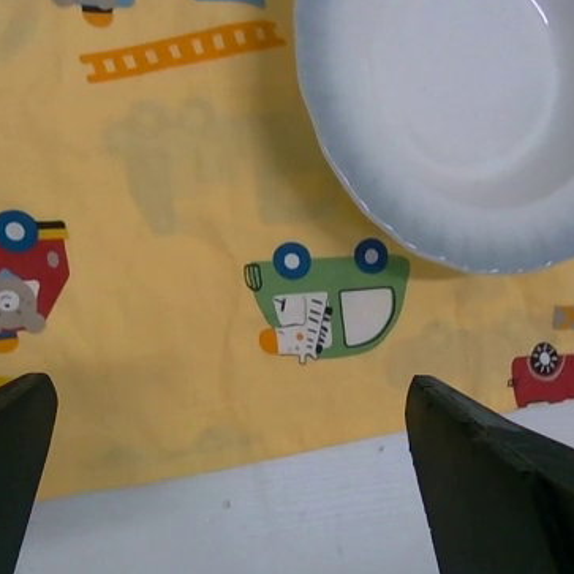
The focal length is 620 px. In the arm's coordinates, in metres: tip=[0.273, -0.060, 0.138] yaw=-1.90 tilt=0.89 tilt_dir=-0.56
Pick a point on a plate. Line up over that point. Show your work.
Plate: at (484, 90)
Where the gripper would land: (155, 348)
Error right in the image ≈ 0.164 m
Error up in the image ≈ 0.127 m
Image right, in the arm's axes = (cos(yaw), sin(yaw)) = (cos(-1.90), sin(-1.90)) = (-0.323, -0.946)
Image up, in the arm's axes = (-sin(yaw), cos(yaw)) = (0.946, -0.323)
Move = error right × image right + error up × image up = 0.164 × (-0.323, -0.946) + 0.127 × (0.946, -0.323) = (0.067, -0.196) m
Target = tip + move = (0.273, -0.060) + (0.067, -0.196) = (0.340, -0.256) m
Length of the move = √(0.067² + (-0.196)²) = 0.207 m
Lined up to begin with (within 0.02 m)? 0.207 ≥ 0.02, so no
